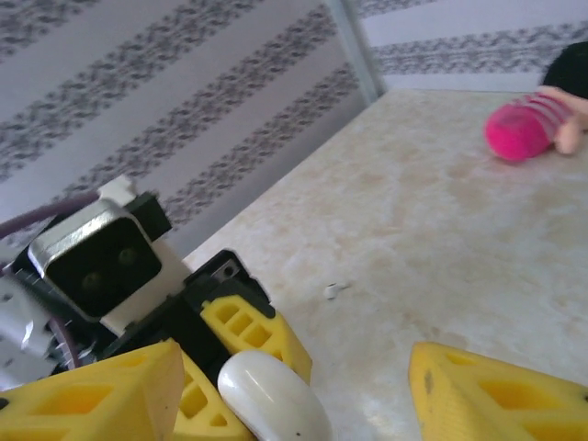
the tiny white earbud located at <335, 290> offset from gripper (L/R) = right by 2 in
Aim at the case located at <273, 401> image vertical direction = down
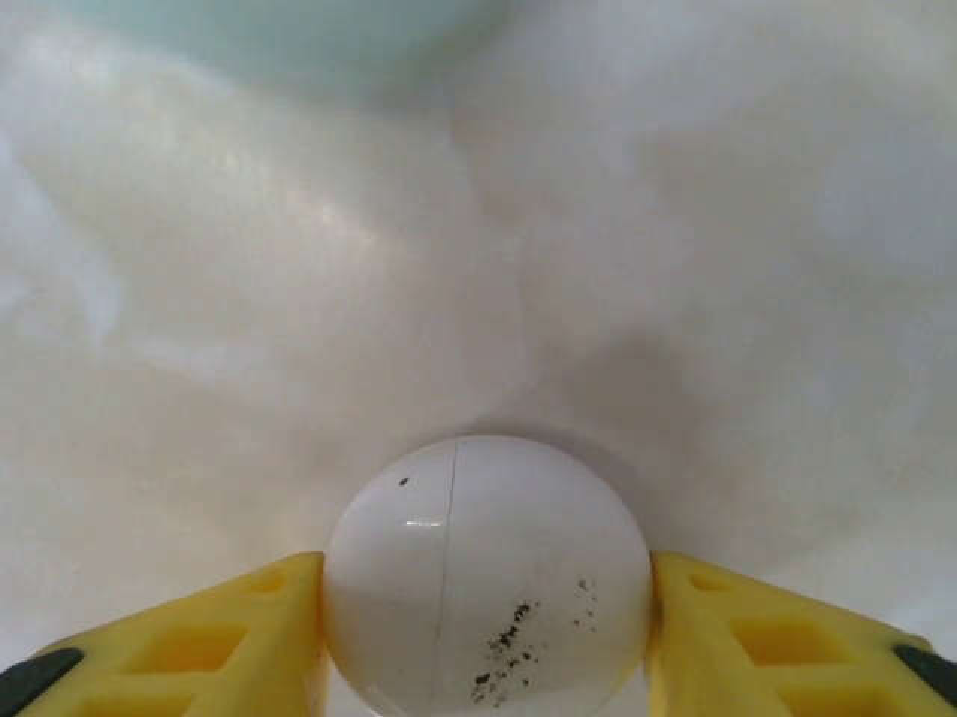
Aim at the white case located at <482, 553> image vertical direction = up
